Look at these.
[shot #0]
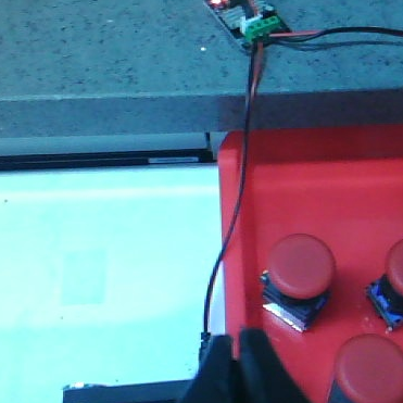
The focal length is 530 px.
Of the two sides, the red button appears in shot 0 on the right.
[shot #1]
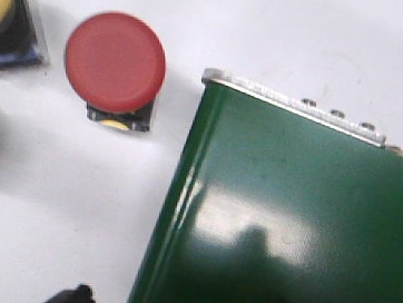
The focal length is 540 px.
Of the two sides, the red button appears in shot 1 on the left.
